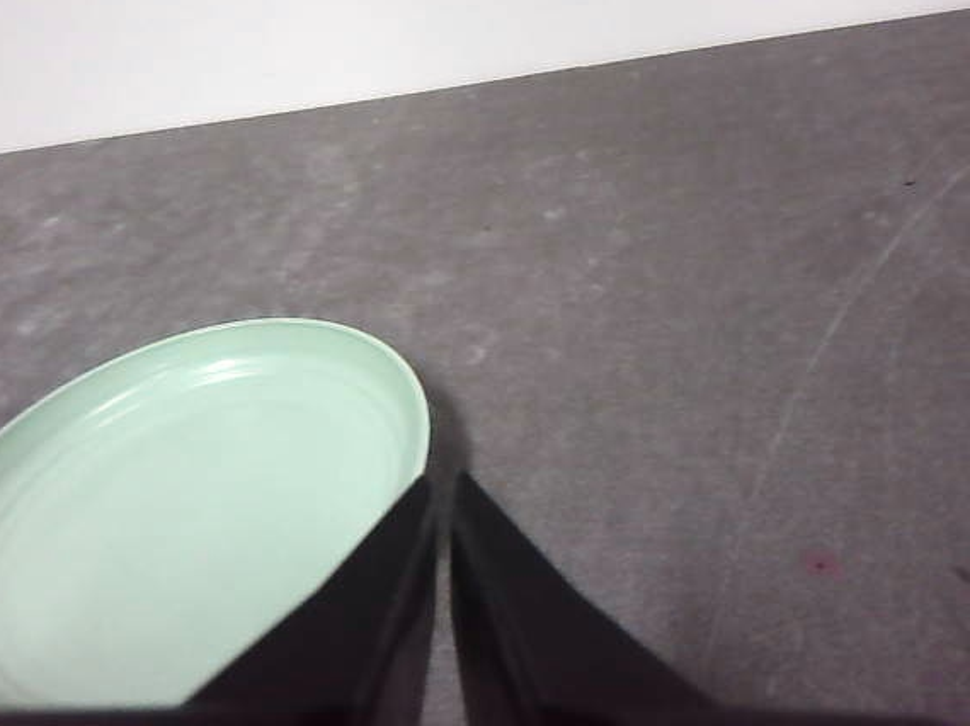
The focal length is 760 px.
How far does the camera sit from the green plate at 162,514? -> Estimated at 30.8 cm.
how much do i slide the jaws over and up or down so they're lined up on the green plate at 162,514 -> The offset is 11.1 cm to the left and 11.3 cm down.
